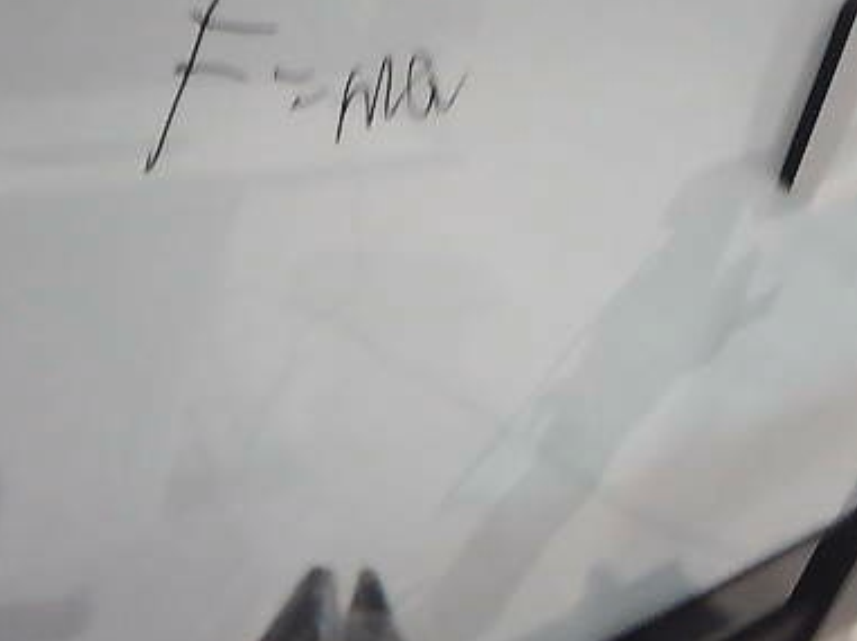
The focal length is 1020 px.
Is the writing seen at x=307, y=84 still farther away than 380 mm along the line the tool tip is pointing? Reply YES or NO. NO
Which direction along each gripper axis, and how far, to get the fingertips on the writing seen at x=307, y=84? Left by 38 mm, then down by 50 mm, then forward by 247 mm
